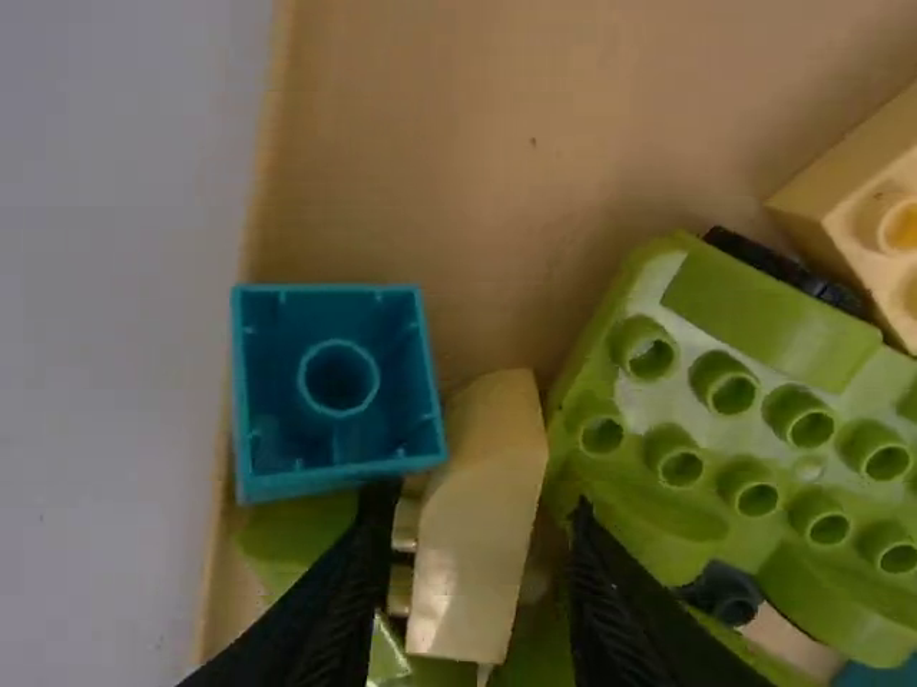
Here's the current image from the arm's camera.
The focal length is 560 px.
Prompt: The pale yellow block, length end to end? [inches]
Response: Best guess, 2 inches.

